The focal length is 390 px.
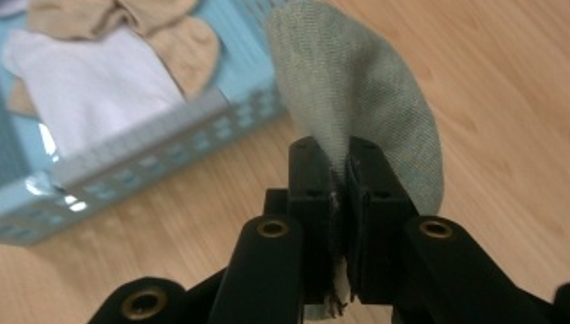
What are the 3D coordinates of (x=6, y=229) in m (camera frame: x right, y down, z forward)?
(-0.138, 0.033, 0.193)

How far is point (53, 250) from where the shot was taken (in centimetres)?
22.8

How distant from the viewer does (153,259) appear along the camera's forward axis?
22.9 cm

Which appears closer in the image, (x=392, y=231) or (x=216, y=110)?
(x=392, y=231)

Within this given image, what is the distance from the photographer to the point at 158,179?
0.787ft

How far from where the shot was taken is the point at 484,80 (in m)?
0.282

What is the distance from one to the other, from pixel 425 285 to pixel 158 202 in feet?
0.676

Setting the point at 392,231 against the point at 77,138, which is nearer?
the point at 392,231

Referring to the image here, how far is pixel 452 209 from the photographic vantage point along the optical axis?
0.246m

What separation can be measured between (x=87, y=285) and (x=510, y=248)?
0.255 m

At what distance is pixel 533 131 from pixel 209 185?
0.229m

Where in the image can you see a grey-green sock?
(362, 91)

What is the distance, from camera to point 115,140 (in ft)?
0.545

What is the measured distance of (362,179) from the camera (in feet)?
0.263

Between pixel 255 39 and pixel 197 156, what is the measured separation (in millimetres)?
99

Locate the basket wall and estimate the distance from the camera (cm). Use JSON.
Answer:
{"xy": [149, 140], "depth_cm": 16.8}

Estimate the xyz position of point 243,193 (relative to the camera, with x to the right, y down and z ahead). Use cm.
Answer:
(-2.6, 2.0, 24.4)

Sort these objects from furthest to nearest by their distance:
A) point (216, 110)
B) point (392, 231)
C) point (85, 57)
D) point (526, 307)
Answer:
point (85, 57) > point (216, 110) > point (392, 231) > point (526, 307)

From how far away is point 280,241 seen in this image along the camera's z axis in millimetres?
67
